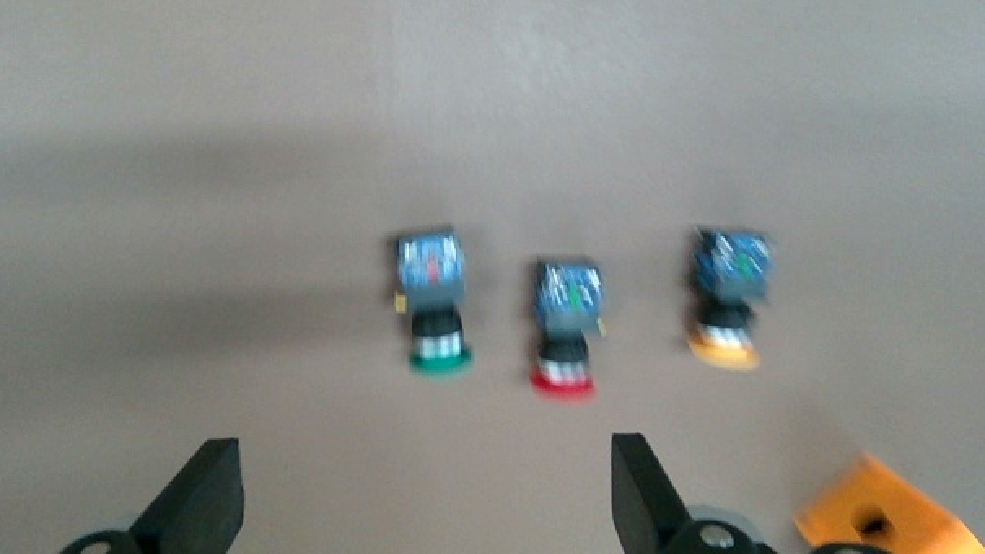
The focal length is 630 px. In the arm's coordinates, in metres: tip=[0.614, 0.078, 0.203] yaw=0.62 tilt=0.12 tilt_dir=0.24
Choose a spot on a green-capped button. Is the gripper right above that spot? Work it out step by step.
Green-capped button: at (435, 300)
Spot straight below the gripper: (406, 278)
Error right in the image ≈ 0.015 m
Error up in the image ≈ -0.013 m
Image right, in the arm's axes = (cos(yaw), sin(yaw)) = (cos(0.62), sin(0.62)) = (0.814, 0.581)
Image up, in the arm's axes = (-sin(yaw), cos(yaw)) = (-0.581, 0.814)
Move = error right × image right + error up × image up = 0.015 × (0.814, 0.581) + (-0.013) × (-0.581, 0.814) = (0.020, -0.002) m
Goal = tip + move = (0.614, 0.078) + (0.020, -0.002) = (0.634, 0.076) m
Length of the move = √(0.020² + (-0.002)²) = 0.02010 m
Lined up (within 0.02 m)? 0.02010 ≥ 0.02, so no
